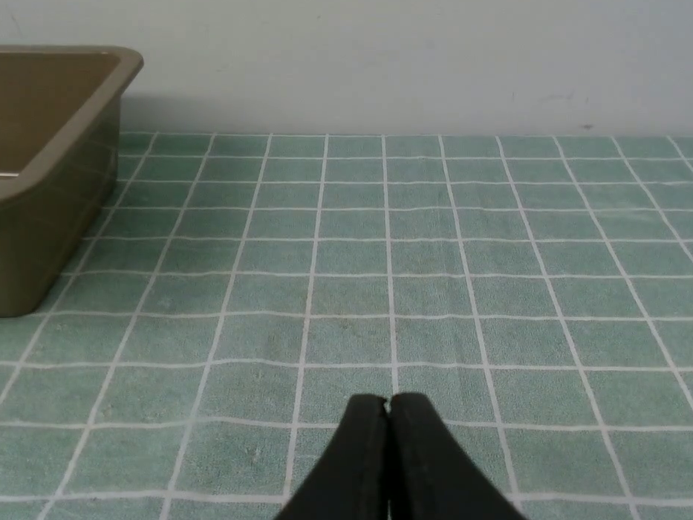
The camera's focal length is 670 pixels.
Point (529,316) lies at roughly 38.9 cm from the camera.
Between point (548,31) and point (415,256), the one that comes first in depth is point (415,256).
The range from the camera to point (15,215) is 35.6 cm.
